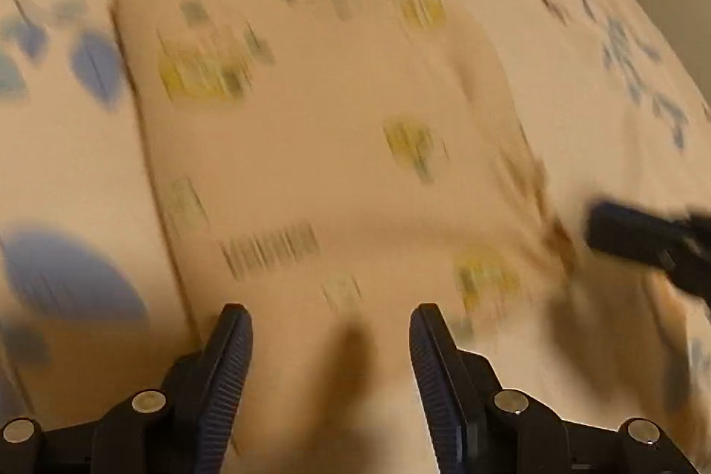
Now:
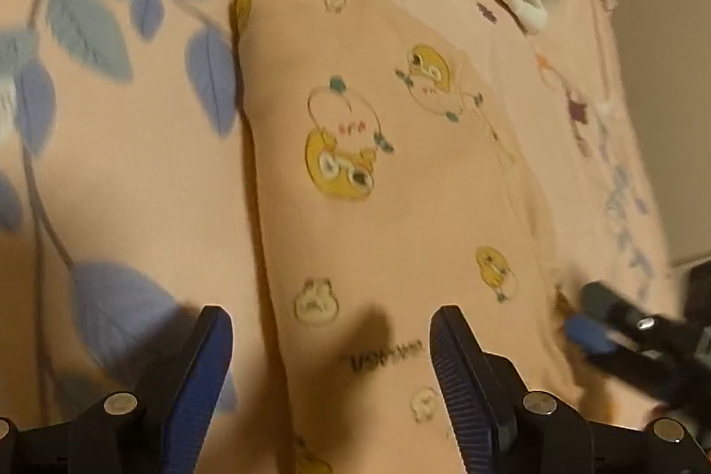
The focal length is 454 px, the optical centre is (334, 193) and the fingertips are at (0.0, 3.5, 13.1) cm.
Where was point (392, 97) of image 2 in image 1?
[275, 17]
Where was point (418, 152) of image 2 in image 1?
[308, 56]
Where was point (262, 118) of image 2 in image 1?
[143, 75]
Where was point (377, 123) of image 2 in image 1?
[256, 42]
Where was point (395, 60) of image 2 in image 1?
out of view
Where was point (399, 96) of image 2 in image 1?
[284, 14]
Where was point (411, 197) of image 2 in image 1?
[300, 97]
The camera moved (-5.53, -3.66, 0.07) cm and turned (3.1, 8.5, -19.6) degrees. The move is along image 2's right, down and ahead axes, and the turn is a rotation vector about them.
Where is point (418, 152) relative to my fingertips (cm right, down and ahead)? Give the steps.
Same point in image 1: (308, 56)
Lens distortion: small
Without the rotation = (308, 56) rotated by (-3.1, -8.5, 19.6) degrees = (285, 68)
Shift in x = 285 - 418 = -133 px
Pixels from centre = 285 - 334 = -49 px
Depth = (focal length * move right - pixels from centre * move ahead) / shift = (454 * (-5.53) - (-49) * 0.07) / (-133) = (-2510.62 - (-3.43)) / (-133) = -2507.19 / (-133) = 18.9 cm
Right of the camera = (x - centre x) * depth / focal length = (418 - 334) * 18.9 / 454 = 3.5 cm
Down from the camera = (y - centre y) * depth / focal length = (152 - 193) * 18.9 / 454 = -1.7 cm
Offset = (right, down, depth) - fingertips = (3.5, -1.7, 18.9) - (0.0, 3.5, 13.1) = (3.5, -5.2, 5.8) cm
Would the fingertips close on that exact spot? no
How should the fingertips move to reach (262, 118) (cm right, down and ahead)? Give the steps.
Same point in image 1: (143, 75)
Lens distortion: too large to triangulate
Depth by eye ~ 14.7 cm
Right of the camera = (x - centre x) * depth / focal length = (262 - 334) * 14.7 / 454 = -2.3 cm
Down from the camera = (y - centre y) * depth / focal length = (118 - 193) * 14.7 / 454 = -2.4 cm
Offset = (right, down, depth) - fingertips = (-2.3, -2.4, 14.7) - (0.0, 3.5, 13.1) = (-2.3, -5.9, 1.6) cm
Would the fingertips close on that exact spot? no
